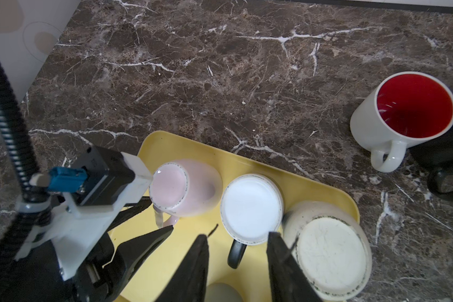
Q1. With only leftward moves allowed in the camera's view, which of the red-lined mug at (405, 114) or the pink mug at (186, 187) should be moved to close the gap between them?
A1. the red-lined mug

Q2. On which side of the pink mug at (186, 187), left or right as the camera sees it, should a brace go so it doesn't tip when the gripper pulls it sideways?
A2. right

